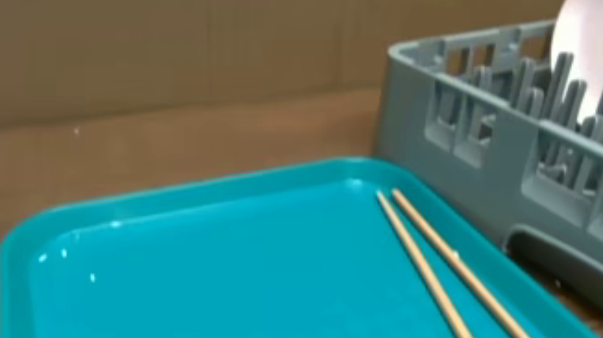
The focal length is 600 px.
The spot at pixel (230, 309) lies at roughly 0.353m from the camera.
From the viewpoint of this photo, the spot at pixel (448, 274) is 0.390m away.
The depth of the spot at pixel (130, 229) is 0.423m.
In this image, the depth of the spot at pixel (570, 305) is roughly 0.371m.
